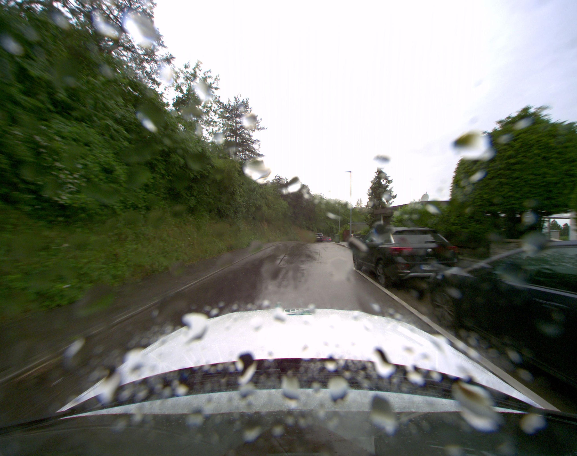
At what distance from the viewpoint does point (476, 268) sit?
264 centimetres

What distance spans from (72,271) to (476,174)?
10427mm

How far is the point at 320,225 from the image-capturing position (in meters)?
79.4

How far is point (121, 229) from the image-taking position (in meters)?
6.27

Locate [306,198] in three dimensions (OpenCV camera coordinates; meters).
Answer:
(3.73, -7.41, 57.46)

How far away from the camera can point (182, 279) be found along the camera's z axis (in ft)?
20.5

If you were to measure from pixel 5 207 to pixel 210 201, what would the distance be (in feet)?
23.9

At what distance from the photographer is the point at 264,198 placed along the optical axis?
3514 cm

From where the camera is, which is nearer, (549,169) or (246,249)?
(549,169)

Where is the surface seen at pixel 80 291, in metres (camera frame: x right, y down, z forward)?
(-4.27, 1.29, 4.34)

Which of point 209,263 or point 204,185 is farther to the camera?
point 204,185

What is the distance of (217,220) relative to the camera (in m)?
14.3

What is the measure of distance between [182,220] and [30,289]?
6.02m

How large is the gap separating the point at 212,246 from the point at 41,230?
23.5 ft

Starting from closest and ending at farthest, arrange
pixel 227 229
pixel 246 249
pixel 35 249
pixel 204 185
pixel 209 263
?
pixel 35 249, pixel 209 263, pixel 204 185, pixel 227 229, pixel 246 249

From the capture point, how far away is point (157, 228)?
7985 mm

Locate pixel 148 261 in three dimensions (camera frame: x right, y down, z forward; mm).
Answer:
(-4312, 1014, 6445)

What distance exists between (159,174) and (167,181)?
4.36 feet

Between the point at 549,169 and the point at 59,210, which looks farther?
the point at 549,169

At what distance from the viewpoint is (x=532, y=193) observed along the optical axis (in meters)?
5.51

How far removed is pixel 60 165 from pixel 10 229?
61.7 inches

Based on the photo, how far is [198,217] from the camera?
11.2 m

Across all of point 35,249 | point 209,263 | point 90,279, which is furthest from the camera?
point 209,263
